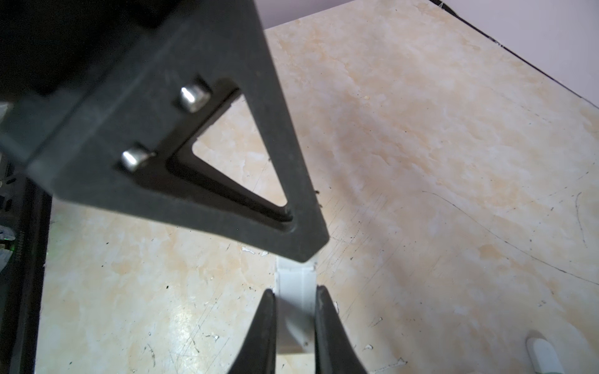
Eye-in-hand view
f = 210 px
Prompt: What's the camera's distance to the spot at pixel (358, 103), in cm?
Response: 30.8 cm

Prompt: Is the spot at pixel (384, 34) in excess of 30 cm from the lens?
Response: yep

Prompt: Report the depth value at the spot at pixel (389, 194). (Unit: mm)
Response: 243 mm

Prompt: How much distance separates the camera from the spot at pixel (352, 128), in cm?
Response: 28.8 cm

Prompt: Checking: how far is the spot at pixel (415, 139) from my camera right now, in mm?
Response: 276 mm

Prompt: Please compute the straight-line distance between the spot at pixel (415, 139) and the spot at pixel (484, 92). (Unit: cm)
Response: 14.2 cm

